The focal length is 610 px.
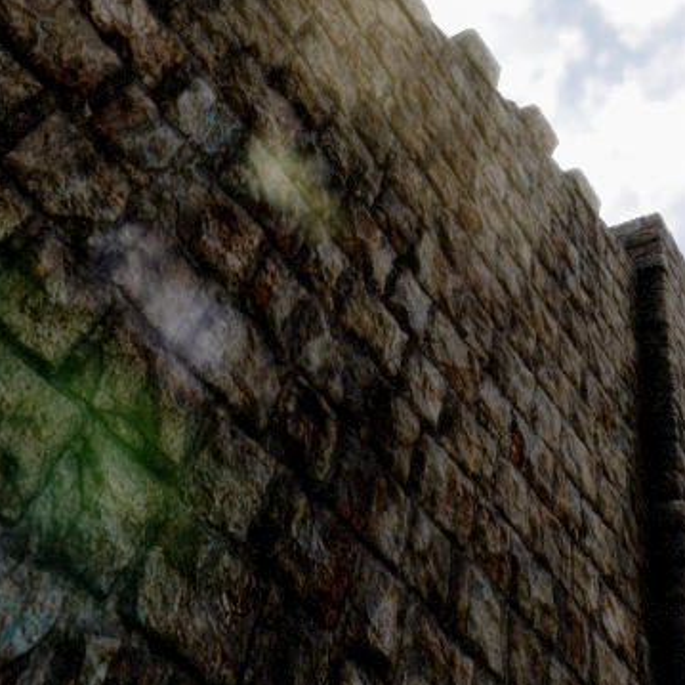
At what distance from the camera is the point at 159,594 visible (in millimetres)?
2409

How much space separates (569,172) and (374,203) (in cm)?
486

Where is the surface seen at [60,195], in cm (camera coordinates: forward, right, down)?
(230, -116, -59)

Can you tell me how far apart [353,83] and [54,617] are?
3815 mm

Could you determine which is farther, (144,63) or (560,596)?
(560,596)

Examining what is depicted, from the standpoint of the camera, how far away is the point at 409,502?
12.5ft

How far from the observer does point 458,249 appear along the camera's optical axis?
514cm

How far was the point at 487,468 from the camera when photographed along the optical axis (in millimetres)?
4657

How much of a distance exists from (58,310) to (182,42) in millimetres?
1710

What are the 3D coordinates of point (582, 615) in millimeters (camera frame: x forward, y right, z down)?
(5232, 1684, 1917)

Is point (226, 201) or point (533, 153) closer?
point (226, 201)

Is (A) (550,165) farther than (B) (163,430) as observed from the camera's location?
Yes

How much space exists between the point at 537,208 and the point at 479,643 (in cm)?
434

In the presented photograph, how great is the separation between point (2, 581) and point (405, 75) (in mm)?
4681

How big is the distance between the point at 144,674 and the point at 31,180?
187cm

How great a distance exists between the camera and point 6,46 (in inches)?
86.0

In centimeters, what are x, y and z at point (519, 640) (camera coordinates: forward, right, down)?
(442, 105, 179)

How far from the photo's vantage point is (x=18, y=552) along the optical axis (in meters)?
2.01

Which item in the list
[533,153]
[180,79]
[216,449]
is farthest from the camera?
[533,153]

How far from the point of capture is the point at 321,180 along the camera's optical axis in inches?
151

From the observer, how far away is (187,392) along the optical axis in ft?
8.83

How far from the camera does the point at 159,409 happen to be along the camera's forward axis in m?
2.55

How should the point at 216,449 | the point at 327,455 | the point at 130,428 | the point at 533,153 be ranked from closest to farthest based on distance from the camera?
1. the point at 130,428
2. the point at 216,449
3. the point at 327,455
4. the point at 533,153
